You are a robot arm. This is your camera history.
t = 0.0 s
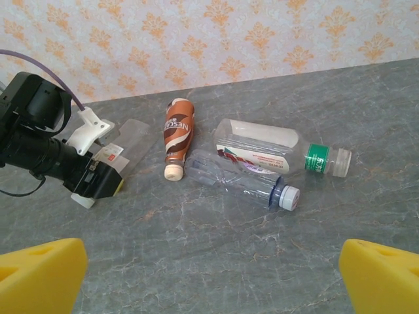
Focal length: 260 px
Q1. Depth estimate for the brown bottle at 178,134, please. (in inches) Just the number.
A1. 18.6

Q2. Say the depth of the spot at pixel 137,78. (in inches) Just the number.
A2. 25.8

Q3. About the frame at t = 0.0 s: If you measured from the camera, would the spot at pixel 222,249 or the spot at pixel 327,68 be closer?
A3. spot at pixel 222,249

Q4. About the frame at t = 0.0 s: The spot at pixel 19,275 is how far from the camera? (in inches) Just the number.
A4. 2.6

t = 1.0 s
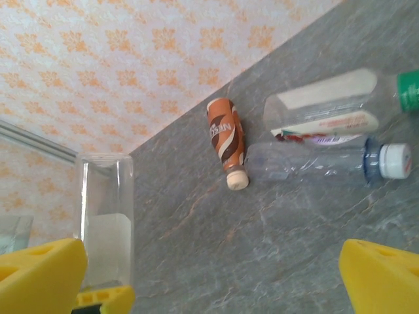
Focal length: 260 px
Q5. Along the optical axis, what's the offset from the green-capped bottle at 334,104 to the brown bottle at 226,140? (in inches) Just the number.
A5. 5.0

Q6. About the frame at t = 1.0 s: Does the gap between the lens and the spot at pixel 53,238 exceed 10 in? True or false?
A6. true

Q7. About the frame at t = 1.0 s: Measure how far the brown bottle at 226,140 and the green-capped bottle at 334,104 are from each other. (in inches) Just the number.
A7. 6.8

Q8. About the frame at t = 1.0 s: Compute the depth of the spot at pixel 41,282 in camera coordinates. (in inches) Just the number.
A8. 2.8

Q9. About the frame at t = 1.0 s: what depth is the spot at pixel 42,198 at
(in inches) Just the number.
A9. 30.2

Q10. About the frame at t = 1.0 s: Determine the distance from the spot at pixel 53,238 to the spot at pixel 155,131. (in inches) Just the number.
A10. 17.4

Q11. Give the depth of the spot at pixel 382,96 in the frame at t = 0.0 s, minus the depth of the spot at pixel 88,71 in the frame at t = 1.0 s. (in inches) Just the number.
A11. -5.0

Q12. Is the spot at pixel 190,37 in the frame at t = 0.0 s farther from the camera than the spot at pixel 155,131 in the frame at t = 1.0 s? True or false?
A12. false

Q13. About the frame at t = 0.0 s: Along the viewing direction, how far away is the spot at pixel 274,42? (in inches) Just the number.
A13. 20.4

